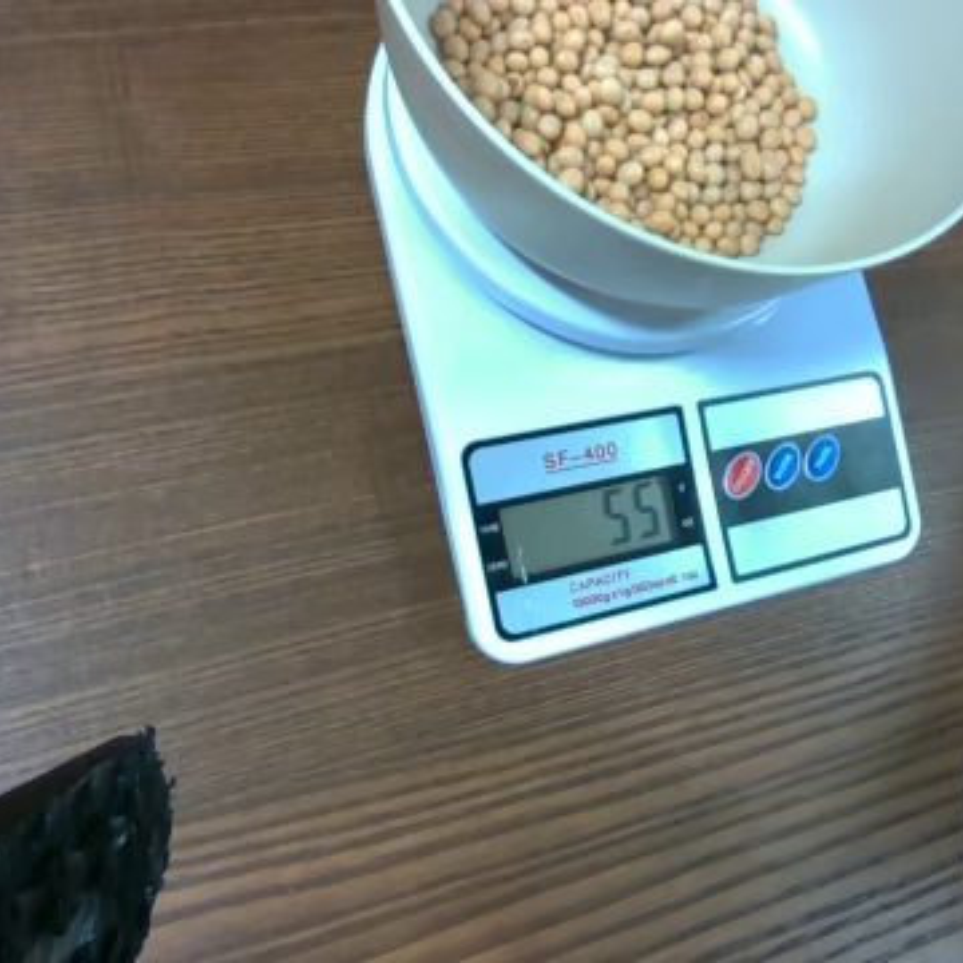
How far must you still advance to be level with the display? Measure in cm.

The remaining forward travel before the fingers are even with the display is 14.5 cm.

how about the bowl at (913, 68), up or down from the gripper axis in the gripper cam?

In this camera frame, the fingers aim at the bowl once they move up.

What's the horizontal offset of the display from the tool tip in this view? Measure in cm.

Laterally, the display lies away from the gripper tips by 0.5 cm to the left.

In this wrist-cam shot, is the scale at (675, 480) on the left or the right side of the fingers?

With respect to the fingers, the scale is located on the right.

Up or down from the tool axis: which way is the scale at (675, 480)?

For pointing at the scale at (675, 480), the required vertical shift in the gripper frame is down.

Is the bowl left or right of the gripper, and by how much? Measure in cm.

The side-to-side move that centers the gripper on the bowl is 9.2 cm to the right.

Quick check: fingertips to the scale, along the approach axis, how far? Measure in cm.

The forward offset of the scale from the gripper's fingertips along the approach axis is 16.1 cm.

